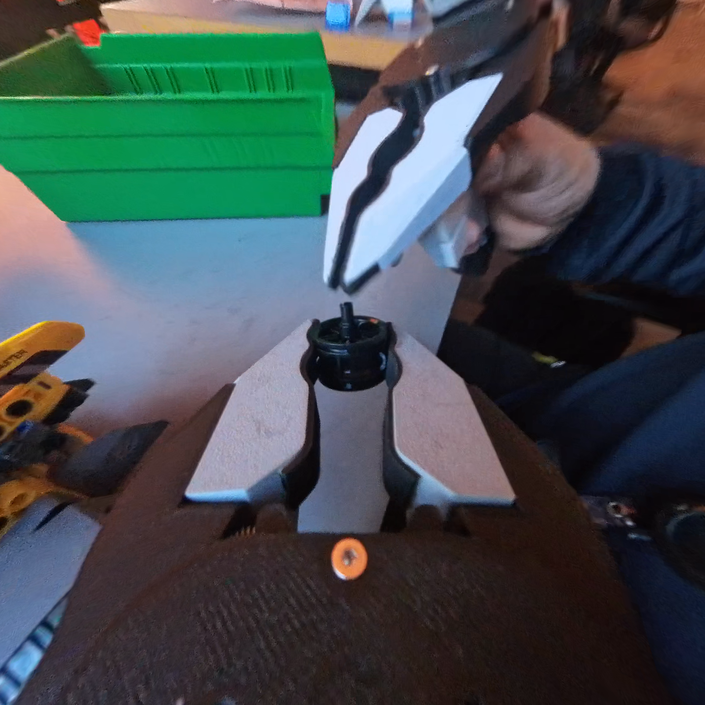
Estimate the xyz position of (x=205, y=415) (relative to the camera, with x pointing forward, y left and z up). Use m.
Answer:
(0.082, 0.041, -0.017)

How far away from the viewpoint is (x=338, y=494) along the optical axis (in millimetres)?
161

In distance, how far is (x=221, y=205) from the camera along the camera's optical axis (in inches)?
11.56

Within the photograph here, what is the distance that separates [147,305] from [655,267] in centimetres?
38.7

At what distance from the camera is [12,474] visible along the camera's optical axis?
10.3 cm

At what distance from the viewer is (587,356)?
62.3 cm

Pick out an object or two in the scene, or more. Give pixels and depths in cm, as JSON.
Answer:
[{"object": "short black pin", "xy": [346, 314], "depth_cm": 11.9}, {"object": "small black round wheel hub", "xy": [349, 362], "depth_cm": 10.8}, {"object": "green plastic bin", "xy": [171, 152], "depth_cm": 25.0}, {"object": "pale table", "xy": [190, 290], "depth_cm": 24.8}]

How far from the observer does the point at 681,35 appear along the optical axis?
3.47 m

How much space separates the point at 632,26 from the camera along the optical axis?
1649 mm

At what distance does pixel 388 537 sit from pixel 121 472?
0.13 metres

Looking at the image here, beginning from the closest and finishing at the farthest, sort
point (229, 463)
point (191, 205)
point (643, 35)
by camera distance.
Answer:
point (229, 463) < point (191, 205) < point (643, 35)

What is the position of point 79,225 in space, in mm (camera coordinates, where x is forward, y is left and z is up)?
(298, 275, 128)

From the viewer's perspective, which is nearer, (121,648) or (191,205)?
(121,648)

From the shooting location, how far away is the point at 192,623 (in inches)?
1.69

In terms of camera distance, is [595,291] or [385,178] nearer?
[385,178]

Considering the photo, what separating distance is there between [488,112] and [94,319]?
28.4 cm

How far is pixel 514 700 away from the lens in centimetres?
3.7

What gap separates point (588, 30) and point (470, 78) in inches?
68.23
